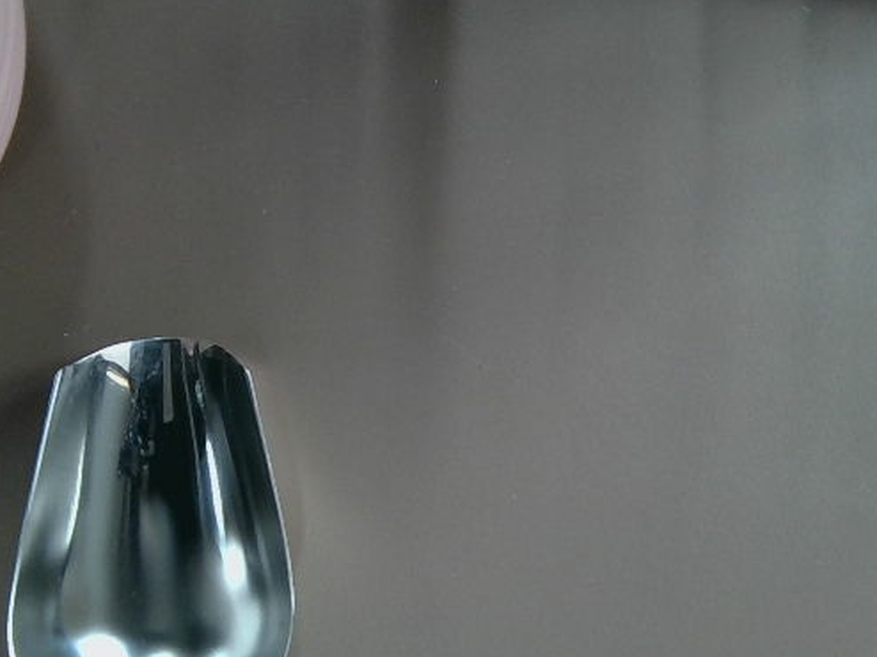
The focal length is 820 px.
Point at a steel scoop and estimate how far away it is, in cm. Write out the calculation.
Pixel: (148, 570)
Opposite edges: (16, 554), (294, 600)
Span in pixels = sqrt((294 - 16)^2 + (600 - 554)^2) = 282 px
Physical span ≈ 9.9 cm
Distance from the camera = focal length * physical span / span in pixels = 820 * 9.9 / 282 = 28.8 cm
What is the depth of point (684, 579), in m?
0.334
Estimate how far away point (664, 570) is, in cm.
33.3
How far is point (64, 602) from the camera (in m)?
0.290
